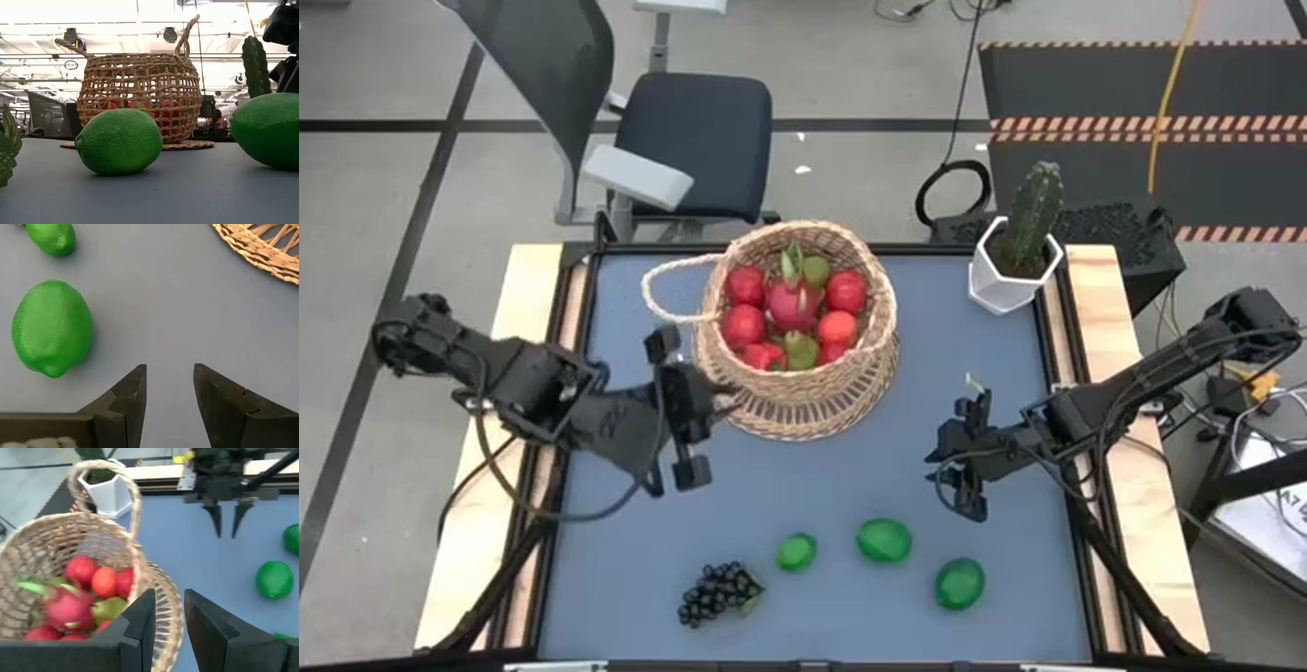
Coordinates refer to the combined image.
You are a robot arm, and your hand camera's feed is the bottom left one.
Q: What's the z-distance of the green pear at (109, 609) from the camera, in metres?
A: ~0.389 metres
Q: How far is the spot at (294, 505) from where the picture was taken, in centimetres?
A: ~53.9 centimetres
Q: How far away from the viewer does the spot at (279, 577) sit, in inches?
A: ~14.7 inches
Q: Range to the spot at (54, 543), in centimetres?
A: ~43.6 centimetres
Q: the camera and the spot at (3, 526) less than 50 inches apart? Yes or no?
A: no
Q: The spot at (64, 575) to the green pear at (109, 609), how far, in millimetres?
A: ~176 millimetres
